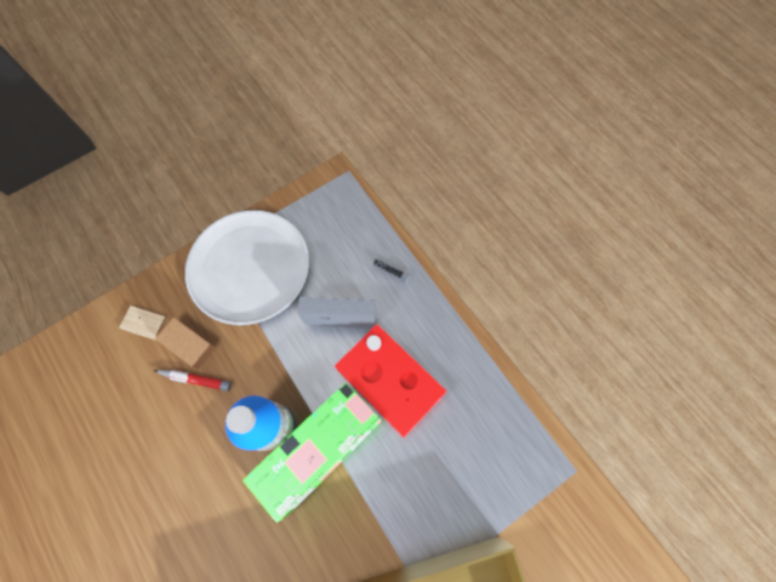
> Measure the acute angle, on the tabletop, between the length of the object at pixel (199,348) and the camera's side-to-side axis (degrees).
Roughly 34 deg
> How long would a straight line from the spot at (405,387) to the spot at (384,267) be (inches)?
Roughly 8 in
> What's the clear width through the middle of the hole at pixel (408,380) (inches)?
Roughly 1 in
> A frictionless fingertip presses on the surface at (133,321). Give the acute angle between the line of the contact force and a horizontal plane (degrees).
Roughly 89 deg
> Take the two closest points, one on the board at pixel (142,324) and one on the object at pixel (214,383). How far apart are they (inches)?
Roughly 2 in
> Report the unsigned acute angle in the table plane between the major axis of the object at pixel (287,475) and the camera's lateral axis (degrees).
Roughly 44 deg
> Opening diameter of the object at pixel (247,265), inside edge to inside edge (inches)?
Roughly 8 in
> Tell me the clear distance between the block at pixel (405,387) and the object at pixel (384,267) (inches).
Roughly 3 in
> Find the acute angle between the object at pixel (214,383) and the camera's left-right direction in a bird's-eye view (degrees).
Roughly 12 deg
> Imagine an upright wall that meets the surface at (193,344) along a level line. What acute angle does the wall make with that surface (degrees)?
Roughly 90 deg
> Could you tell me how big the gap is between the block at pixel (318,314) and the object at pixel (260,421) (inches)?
Roughly 5 in
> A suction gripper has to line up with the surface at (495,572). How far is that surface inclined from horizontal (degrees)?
Roughly 0 deg
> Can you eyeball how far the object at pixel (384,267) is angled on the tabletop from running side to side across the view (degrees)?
Roughly 28 deg
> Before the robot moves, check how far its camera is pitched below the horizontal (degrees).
Roughly 71 deg
